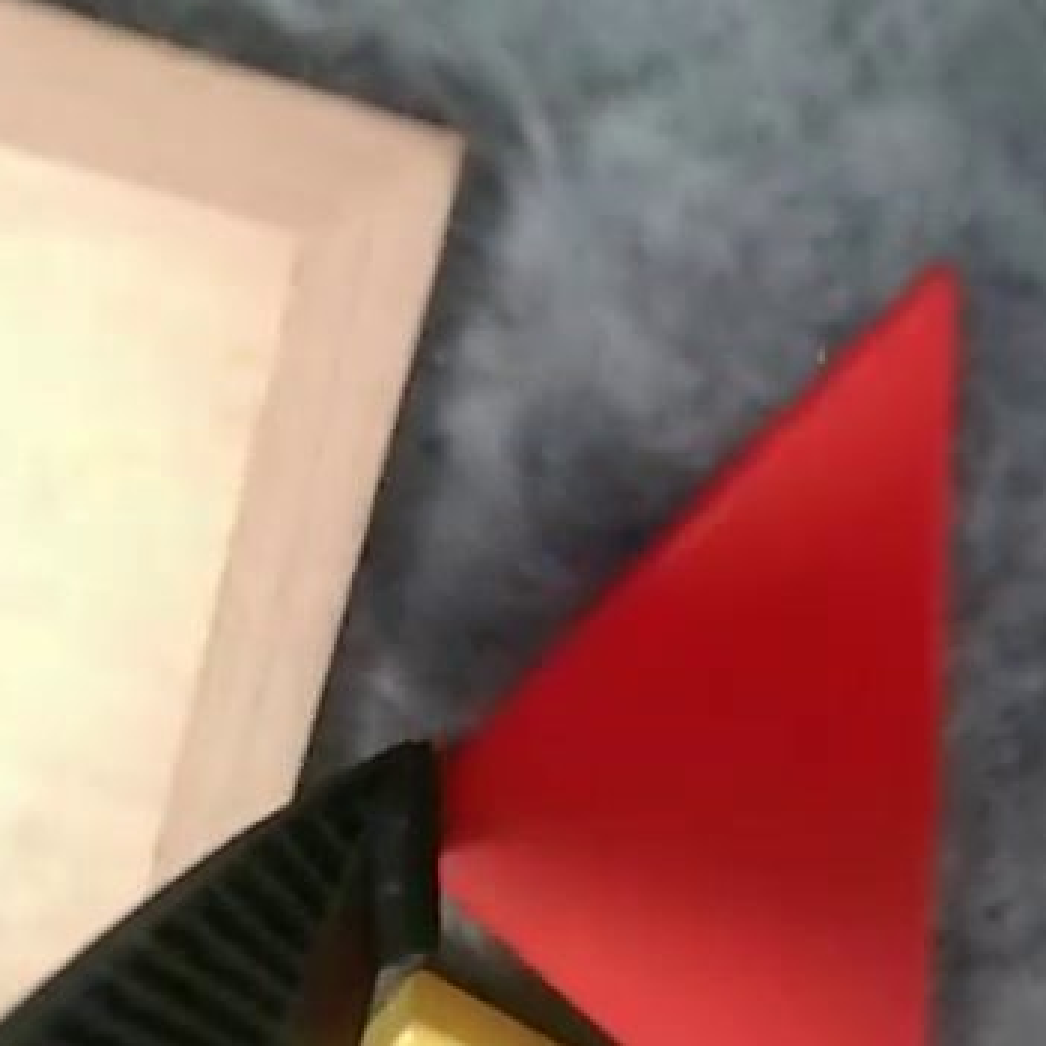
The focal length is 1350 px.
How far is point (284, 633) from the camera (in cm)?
11.2
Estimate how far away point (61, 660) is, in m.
0.122
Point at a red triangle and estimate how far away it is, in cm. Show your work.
Location: (695, 809)
Opposite edges: (455, 756), (940, 775)
Size in pixels = sqrt((940 - 455)^2 + (775 - 756)^2) = 485 px
True size: about 4.2 cm
Distance = focal length * true size / size in pixels = 1350 * 4.2 / 485 = 11.7 cm
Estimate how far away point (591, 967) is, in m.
0.123
